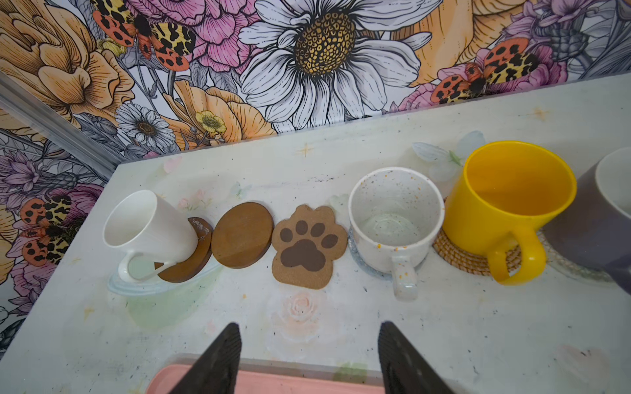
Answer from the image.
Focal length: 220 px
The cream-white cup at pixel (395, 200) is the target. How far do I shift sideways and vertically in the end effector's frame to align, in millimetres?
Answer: right: 113mm, down: 31mm
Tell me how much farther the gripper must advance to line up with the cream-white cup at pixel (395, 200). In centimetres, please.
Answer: about 19.2cm
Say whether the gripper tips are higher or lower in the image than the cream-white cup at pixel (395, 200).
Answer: lower
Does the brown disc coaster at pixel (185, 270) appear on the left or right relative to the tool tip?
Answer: left
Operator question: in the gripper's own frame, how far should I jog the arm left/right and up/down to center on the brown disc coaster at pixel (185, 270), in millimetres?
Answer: left: 198mm, down: 158mm
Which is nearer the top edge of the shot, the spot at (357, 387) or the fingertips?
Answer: the fingertips
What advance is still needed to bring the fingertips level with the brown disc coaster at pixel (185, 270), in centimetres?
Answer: about 21.9cm
